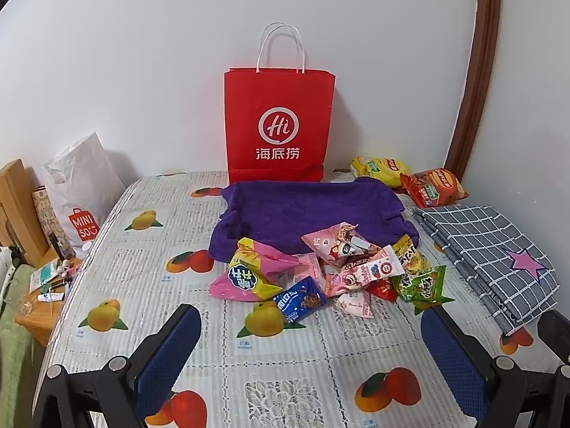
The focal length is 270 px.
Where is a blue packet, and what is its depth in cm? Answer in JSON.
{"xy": [299, 302], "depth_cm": 33.4}
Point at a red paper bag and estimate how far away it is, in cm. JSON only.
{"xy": [278, 125], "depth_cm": 52.1}
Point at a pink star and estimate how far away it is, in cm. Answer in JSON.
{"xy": [526, 264], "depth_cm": 41.0}
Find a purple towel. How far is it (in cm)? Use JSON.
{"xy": [312, 212], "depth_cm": 53.5}
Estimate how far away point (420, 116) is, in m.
0.69
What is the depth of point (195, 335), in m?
0.10
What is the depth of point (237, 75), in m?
0.44
